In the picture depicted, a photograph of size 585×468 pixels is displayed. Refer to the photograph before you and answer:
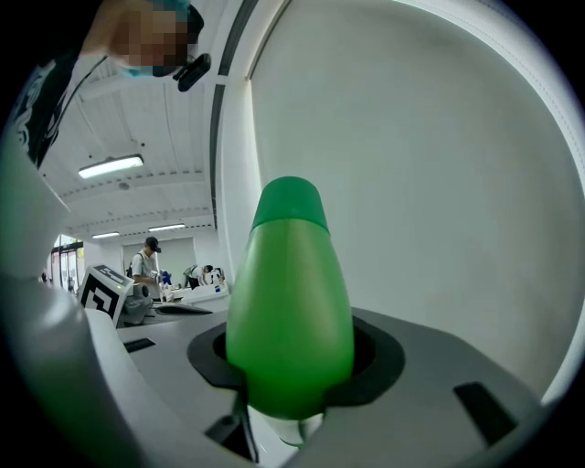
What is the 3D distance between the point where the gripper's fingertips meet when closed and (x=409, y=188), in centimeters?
21.5

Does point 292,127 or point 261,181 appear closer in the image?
point 292,127

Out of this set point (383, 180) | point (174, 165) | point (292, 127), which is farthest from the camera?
point (174, 165)

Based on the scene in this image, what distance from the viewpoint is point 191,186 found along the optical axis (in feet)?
8.160

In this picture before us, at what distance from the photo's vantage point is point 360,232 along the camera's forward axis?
244 mm

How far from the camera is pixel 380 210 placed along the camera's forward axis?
20.4 cm

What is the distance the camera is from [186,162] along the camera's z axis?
1.875 m

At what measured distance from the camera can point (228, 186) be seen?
59.3 centimetres

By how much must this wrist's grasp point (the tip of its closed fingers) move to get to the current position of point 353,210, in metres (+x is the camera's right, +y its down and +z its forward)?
(0.121, -0.098, 0.145)

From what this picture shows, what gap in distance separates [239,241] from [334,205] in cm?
44.4

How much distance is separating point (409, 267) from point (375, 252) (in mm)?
63

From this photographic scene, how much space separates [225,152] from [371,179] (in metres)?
0.719

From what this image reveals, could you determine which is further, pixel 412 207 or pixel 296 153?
pixel 296 153

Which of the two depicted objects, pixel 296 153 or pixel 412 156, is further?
pixel 296 153

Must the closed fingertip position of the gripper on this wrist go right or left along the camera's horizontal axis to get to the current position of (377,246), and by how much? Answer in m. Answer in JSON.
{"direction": "right", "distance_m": 0.153}

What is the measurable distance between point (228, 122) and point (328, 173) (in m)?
0.803

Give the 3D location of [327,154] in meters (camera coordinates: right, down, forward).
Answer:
(0.076, -0.178, 0.280)

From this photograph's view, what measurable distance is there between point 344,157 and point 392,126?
0.352ft

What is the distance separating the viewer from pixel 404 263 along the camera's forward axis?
0.179m

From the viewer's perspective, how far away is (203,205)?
342.7cm

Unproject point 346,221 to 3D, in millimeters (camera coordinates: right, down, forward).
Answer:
(107, -25, 267)

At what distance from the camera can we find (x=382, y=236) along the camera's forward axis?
0.208 metres

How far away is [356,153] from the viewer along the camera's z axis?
219mm

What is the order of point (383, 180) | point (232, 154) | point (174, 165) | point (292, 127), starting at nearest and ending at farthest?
point (383, 180)
point (292, 127)
point (232, 154)
point (174, 165)

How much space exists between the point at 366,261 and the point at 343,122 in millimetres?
281

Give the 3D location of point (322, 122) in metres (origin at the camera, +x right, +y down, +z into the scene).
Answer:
(0.067, -0.264, 0.272)
